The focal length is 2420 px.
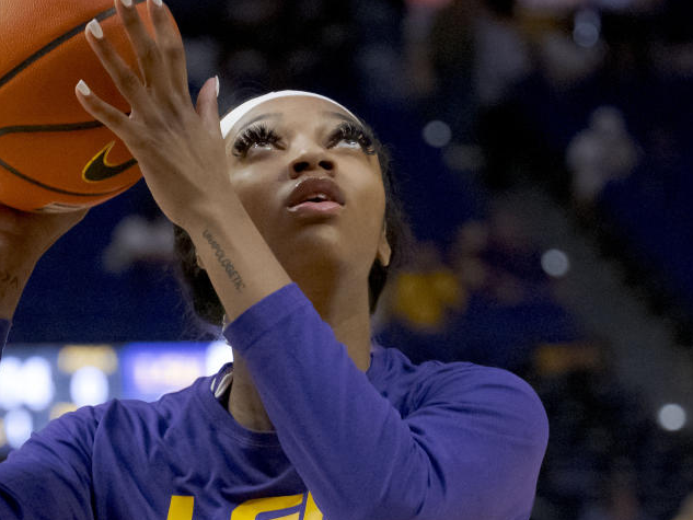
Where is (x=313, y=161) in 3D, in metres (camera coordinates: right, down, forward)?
(-0.05, -0.15, 3.75)

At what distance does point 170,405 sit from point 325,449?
4.08ft

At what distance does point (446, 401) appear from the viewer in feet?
11.2

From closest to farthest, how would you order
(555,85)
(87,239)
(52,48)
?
(52,48)
(87,239)
(555,85)

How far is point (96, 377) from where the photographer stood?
15.0 m

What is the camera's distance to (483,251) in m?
18.3

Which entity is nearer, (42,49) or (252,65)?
(42,49)

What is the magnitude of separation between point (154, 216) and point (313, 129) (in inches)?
526

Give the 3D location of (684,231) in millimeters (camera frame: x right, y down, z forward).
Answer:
(2838, -239, 20370)

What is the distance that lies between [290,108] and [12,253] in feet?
1.71

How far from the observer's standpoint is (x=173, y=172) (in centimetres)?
304

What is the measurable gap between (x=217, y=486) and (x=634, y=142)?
17.2m

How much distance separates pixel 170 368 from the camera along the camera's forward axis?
1504 centimetres

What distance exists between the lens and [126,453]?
12.5 feet

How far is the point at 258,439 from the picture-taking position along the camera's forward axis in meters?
3.70

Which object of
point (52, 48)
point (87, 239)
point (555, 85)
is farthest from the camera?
point (555, 85)

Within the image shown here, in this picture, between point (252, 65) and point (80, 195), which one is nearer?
point (80, 195)

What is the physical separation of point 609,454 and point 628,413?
0.73 meters

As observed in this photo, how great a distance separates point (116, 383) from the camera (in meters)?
15.0

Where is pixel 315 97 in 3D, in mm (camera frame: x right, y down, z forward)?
(-52, -274, 4102)

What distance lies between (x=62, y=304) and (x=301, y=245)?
44.0ft

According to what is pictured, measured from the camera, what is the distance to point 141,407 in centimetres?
401

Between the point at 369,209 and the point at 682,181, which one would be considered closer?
the point at 369,209
